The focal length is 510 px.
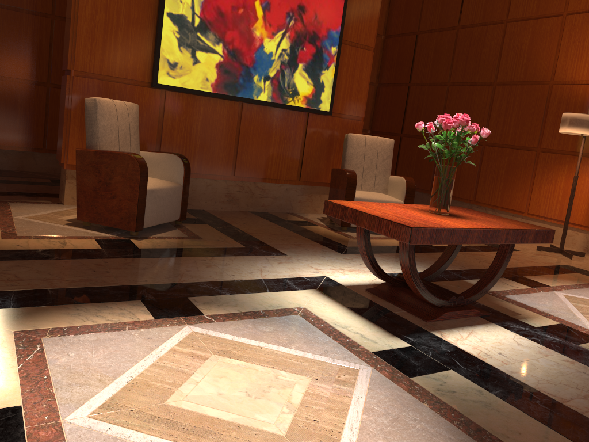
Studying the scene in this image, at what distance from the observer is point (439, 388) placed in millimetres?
1969

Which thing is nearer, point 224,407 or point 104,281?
point 224,407

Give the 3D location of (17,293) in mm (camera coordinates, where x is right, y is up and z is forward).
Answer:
(-1284, -429, 2363)

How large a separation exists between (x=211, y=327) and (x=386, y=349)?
2.59ft

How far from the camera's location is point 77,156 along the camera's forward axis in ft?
12.3

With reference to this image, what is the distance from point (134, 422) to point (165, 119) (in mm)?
3642

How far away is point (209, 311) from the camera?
2449 millimetres

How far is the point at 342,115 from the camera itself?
584cm

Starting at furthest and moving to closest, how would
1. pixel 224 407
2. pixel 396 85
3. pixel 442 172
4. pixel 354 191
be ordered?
pixel 396 85 > pixel 354 191 > pixel 442 172 > pixel 224 407

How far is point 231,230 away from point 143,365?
2.54 metres

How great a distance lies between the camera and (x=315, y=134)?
5667 mm

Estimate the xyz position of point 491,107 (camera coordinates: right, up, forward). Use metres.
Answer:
(2.63, 1.24, 6.80)

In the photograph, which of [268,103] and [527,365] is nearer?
[527,365]

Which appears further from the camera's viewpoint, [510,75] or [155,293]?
[510,75]

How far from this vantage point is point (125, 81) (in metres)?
4.55

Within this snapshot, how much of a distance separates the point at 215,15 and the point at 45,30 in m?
2.57

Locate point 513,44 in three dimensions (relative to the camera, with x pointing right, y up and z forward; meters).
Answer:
(2.81, 2.00, 6.52)

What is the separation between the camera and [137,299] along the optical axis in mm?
2484

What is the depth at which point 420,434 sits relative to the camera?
1635 mm

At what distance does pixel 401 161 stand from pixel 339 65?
2.93 metres

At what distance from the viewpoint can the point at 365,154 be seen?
540 cm

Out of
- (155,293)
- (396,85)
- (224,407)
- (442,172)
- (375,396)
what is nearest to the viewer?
(224,407)

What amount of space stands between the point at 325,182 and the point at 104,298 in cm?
371
